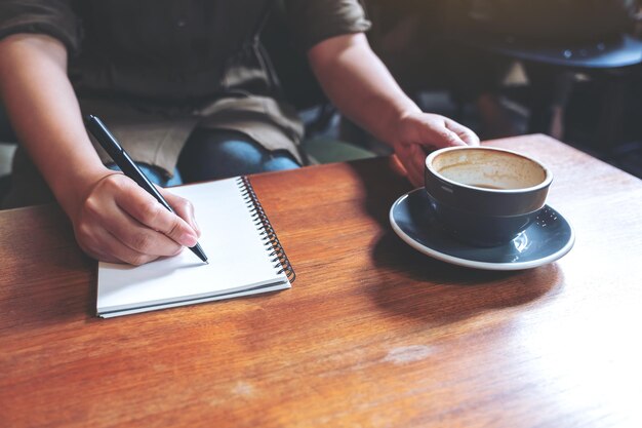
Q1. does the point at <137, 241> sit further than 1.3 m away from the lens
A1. No

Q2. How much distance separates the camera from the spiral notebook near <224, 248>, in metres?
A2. Approximately 0.73 m

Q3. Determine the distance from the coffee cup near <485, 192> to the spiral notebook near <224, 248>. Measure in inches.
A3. Approximately 8 in

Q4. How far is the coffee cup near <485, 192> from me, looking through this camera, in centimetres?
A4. Approximately 67 cm

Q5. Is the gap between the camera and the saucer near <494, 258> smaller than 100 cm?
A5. Yes

